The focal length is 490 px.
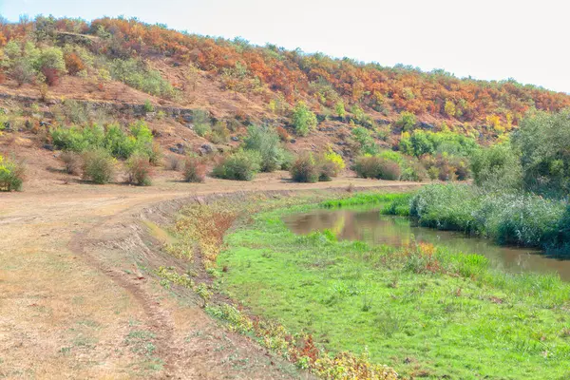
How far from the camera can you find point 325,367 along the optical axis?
753cm

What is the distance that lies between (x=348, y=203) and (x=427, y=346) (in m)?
29.9

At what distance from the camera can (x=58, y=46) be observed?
183 feet

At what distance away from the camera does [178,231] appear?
19766 mm

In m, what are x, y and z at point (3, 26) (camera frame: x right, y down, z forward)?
(-31.80, -18.50, 55.78)

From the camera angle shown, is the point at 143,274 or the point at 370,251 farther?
the point at 370,251

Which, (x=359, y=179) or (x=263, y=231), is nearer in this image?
(x=263, y=231)

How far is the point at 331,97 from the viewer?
76438 mm

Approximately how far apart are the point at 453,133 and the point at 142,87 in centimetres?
4738

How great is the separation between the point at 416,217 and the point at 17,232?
22.4 metres

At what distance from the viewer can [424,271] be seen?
549 inches

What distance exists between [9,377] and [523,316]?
9.09 meters

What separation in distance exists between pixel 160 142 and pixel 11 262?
1361 inches

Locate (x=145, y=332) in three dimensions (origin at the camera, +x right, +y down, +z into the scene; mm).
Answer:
(-2165, 2210, 7688)

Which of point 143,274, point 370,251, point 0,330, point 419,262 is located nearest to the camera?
point 0,330

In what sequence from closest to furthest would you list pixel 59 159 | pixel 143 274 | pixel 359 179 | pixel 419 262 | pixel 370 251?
pixel 143 274 < pixel 419 262 < pixel 370 251 < pixel 59 159 < pixel 359 179

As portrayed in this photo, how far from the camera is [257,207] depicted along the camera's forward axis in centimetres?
3241

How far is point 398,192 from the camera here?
153 feet

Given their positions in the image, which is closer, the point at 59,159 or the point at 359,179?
the point at 59,159

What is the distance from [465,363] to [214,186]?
1172 inches

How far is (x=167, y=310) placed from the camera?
8.96 m

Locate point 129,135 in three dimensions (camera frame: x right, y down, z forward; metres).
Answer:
(-13.17, -4.63, 41.91)

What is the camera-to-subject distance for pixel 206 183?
123 feet
